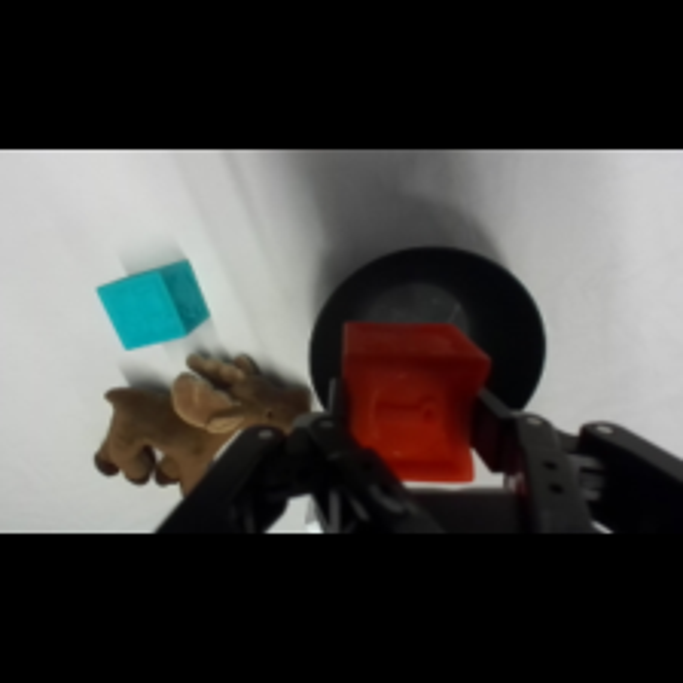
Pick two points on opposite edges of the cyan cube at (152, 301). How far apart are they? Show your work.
True size ≈ 5.6 cm
Edges: (142, 271), (165, 340)
Apparent size = √((165 − 142)² + (340 − 271)²) = 73 px
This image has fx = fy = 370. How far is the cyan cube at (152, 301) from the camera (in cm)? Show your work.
Distance from the camera = focal length × true size ÷ apparent size = 370 × 5.6 ÷ 73 = 28.4 cm
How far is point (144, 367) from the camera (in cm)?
36.7
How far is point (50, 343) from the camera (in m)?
0.364
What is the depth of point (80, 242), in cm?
32.6
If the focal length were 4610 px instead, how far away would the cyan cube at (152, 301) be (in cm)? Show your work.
Distance from the camera = focal length × true size ÷ apparent size = 4610 × 5.6 ÷ 73 = 353.6 cm
